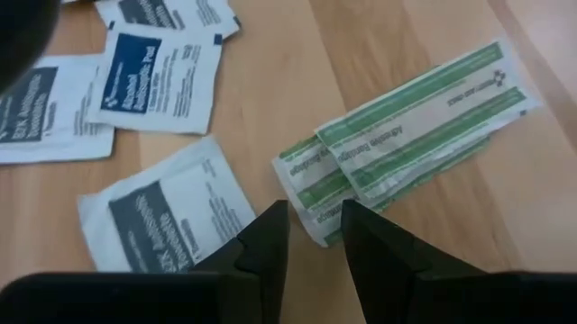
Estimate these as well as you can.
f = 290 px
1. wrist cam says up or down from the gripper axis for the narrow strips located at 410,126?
Up, in the camera frame.
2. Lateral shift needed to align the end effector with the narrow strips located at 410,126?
Roughly 3.4 centimetres to the right for the narrow strips located at 410,126.
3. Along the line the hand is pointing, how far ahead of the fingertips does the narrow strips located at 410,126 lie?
Around 0.9 centimetres to go.
